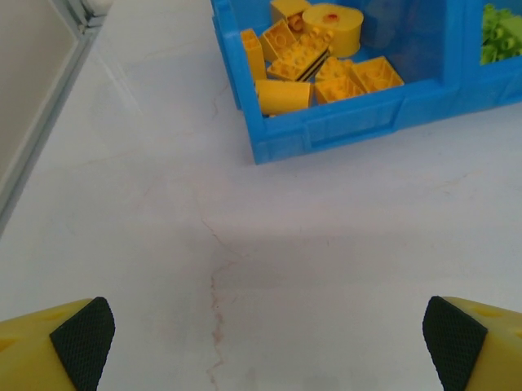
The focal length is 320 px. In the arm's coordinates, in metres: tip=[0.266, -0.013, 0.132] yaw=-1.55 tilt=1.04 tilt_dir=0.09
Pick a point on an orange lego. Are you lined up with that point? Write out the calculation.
Orange lego: pixel (373, 75)
Going straight down, the gripper lands at: (290, 362)
Error right in the picture: about 0.088 m
Error up in the picture: about 0.223 m
Picture right, in the arm's axes = (cos(yaw), sin(yaw)) = (cos(-1.55), sin(-1.55)) = (0.021, -1.000)
Picture up, in the arm's axes = (-sin(yaw), cos(yaw)) = (1.000, 0.021)
Move = error right * picture right + error up * picture up = 0.088 * (0.021, -1.000) + 0.223 * (1.000, 0.021) = (0.225, -0.083) m
Target = tip + move = (0.266, -0.013) + (0.225, -0.083) = (0.491, -0.096) m
Length of the move = sqrt(0.225^2 + (-0.083)^2) = 0.240 m
Lined up (within 0.02 m)? 0.240 >= 0.02, so no
